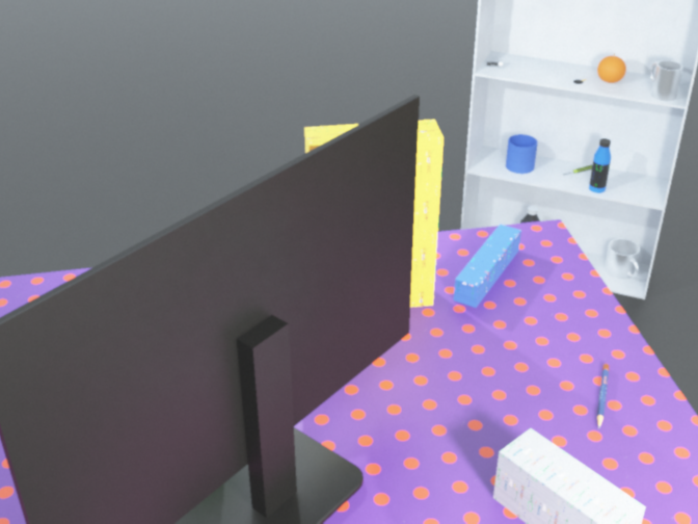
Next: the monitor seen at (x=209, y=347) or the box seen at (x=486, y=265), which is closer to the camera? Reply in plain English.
The nearer one is the monitor.

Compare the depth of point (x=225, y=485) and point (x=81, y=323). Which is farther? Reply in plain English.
Point (x=225, y=485) is the more distant one.

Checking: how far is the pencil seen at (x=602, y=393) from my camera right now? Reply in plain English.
Roughly 52.1 in.

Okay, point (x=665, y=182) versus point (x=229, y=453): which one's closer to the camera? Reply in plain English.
That's point (x=229, y=453).

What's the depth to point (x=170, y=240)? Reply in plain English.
It's 34.2 in away.

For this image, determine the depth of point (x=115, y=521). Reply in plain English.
I'd estimate 37.8 in.

